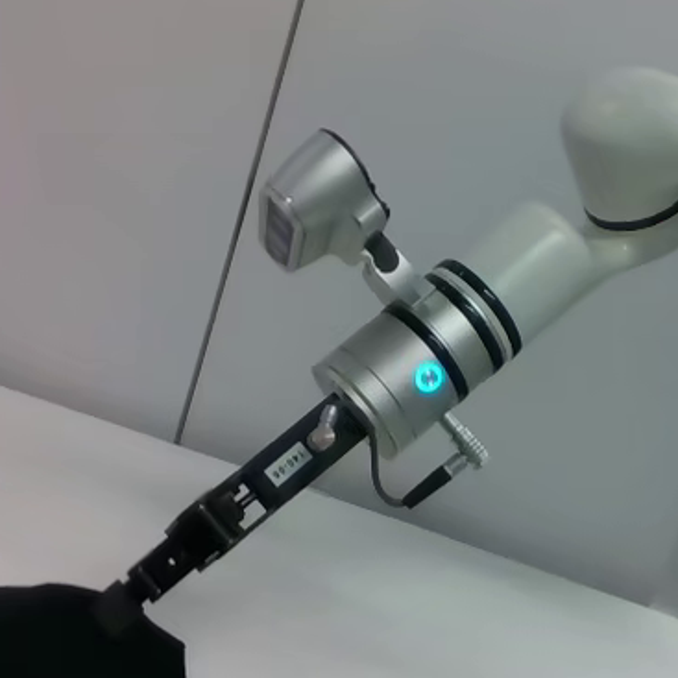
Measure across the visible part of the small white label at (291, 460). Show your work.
Physical span ~ 2.2 cm
Edge pixels: (270, 480), (306, 448)
Apparent span = sqrt((306 - 270)**2 + (480 - 448)**2) = 48 px
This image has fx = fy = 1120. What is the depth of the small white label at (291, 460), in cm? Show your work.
Distance from the camera = focal length * physical span / apparent span = 1120 * 2.2 / 48 = 51.3 cm
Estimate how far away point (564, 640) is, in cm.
70.6
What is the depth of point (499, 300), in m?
0.54
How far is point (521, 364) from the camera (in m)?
0.82
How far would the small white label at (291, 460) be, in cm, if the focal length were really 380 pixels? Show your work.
Distance from the camera = focal length * physical span / apparent span = 380 * 2.2 / 48 = 17.4 cm
